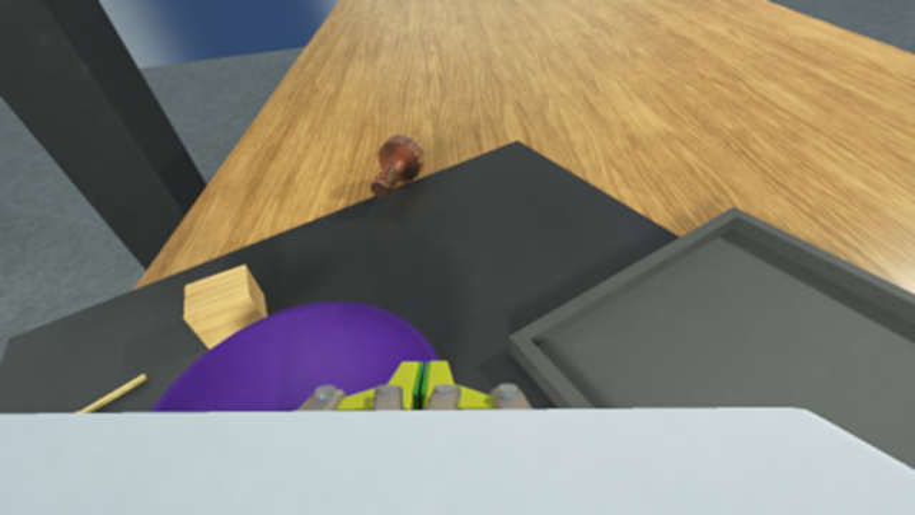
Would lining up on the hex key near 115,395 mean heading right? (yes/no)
No.
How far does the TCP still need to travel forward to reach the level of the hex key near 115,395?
9.8cm in the pointing direction.
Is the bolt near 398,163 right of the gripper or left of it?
For the bolt near 398,163, it's left.
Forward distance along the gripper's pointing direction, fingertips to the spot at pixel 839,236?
14.1cm more.
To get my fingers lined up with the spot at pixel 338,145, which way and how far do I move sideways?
Around 11.0cm to the left.
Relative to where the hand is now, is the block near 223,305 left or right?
The block near 223,305? left.
